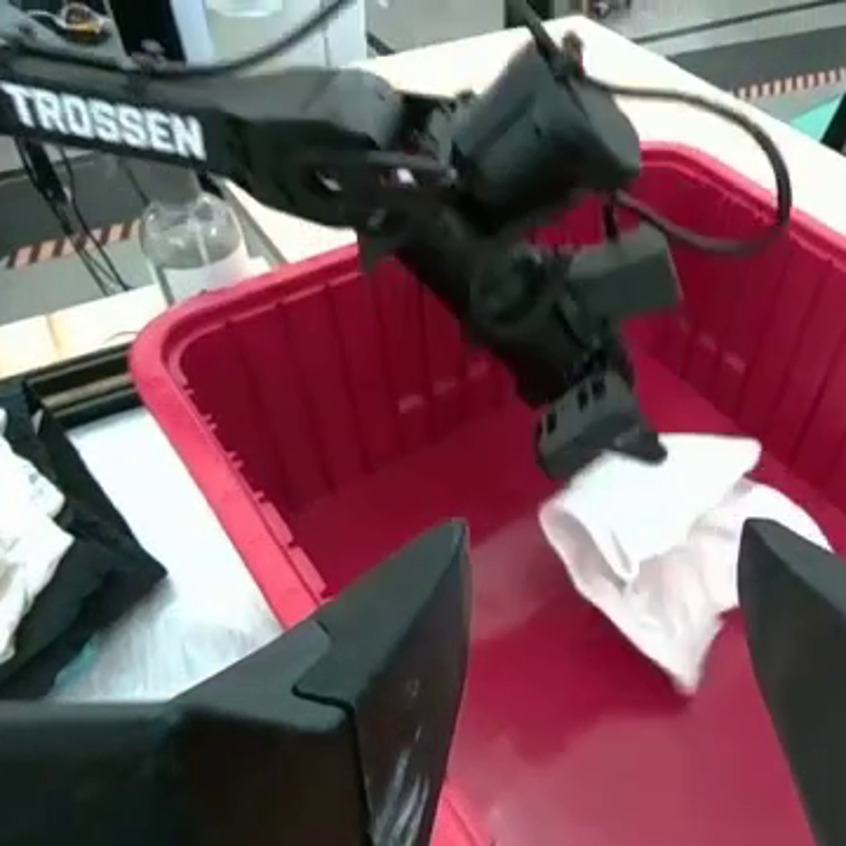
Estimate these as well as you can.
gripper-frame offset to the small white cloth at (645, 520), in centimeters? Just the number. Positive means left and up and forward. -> [-5.6, -16.2, 31.9]
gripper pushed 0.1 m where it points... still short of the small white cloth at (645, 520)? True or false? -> true
